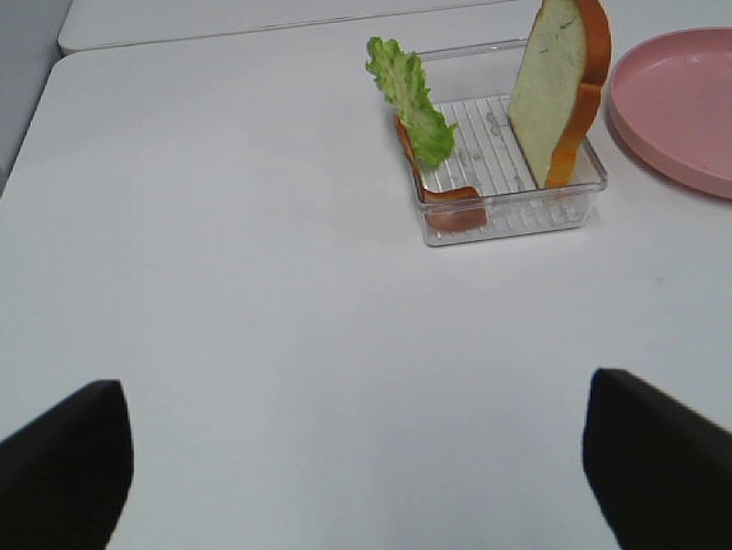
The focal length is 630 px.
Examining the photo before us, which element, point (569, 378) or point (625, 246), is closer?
point (569, 378)

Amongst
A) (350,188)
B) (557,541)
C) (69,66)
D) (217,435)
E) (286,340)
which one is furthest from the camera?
(69,66)

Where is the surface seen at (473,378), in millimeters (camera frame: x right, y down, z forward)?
(68, 65, 401)

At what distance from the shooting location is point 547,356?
0.408m

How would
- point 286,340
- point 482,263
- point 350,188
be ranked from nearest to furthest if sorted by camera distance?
point 286,340, point 482,263, point 350,188

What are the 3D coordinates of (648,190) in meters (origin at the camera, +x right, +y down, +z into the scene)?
(0.220, -0.066, 0.496)

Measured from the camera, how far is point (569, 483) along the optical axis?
358 mm

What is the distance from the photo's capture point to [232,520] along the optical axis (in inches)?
13.94

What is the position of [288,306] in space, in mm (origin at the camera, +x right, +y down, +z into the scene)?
(-54, 22, 443)

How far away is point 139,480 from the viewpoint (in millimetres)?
371

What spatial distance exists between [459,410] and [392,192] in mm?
197

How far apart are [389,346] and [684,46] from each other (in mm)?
409

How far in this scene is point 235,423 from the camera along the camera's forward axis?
15.34 inches

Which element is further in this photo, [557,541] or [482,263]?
[482,263]

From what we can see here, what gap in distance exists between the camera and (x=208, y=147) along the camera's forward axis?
0.558 metres

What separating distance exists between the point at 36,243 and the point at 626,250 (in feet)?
1.476

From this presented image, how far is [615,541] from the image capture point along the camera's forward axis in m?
0.338

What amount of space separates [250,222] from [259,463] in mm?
198

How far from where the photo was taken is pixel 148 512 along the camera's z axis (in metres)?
0.359

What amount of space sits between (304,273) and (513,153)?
0.209 metres

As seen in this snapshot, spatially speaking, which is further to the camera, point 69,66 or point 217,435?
point 69,66

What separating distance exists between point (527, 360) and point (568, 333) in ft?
0.117

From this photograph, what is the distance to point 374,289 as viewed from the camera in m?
0.450
